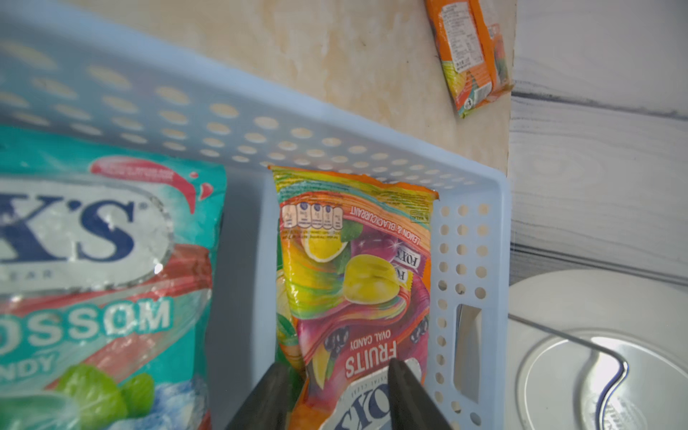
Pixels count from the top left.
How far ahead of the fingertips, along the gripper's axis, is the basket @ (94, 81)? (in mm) approximately 10 millimeters
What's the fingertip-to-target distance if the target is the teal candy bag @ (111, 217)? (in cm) approximately 9.1 centimeters
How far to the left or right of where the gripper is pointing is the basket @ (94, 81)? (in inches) left 2.6 inches
